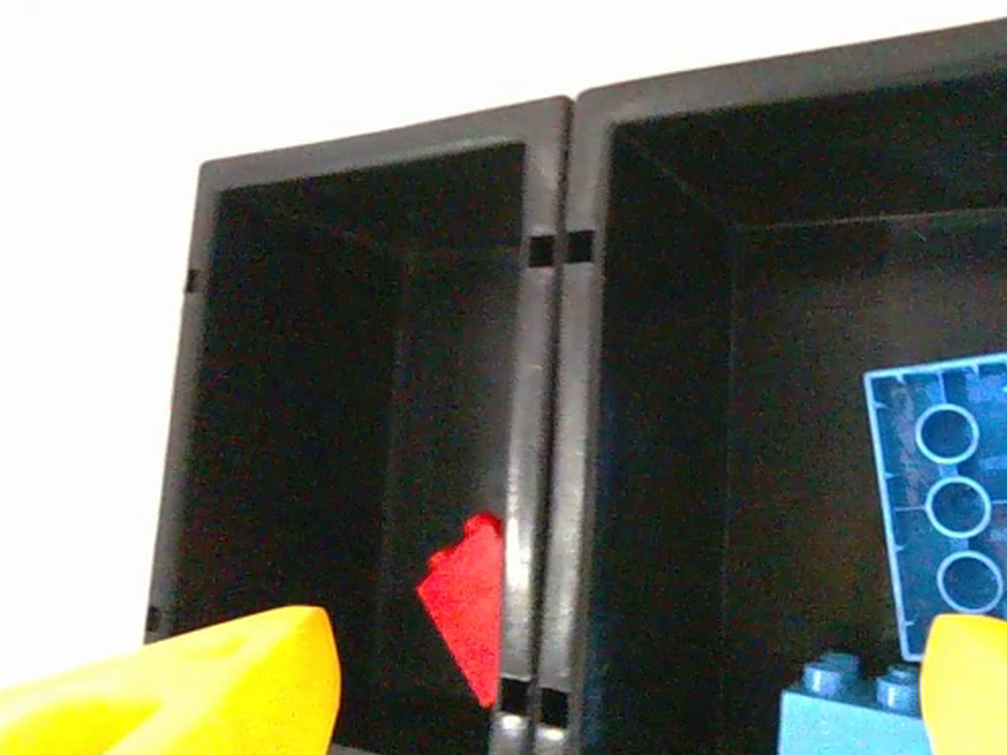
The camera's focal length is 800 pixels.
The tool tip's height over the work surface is 128 mm.
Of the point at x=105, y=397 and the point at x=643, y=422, the point at x=643, y=422 is higher.
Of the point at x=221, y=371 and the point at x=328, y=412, the point at x=221, y=371 is higher.
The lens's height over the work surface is 216 mm.
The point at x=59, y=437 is 0 mm above the work surface.
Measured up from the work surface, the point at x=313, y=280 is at 44 mm.
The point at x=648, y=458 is 54 mm above the work surface.
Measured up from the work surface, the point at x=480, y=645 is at 35 mm.
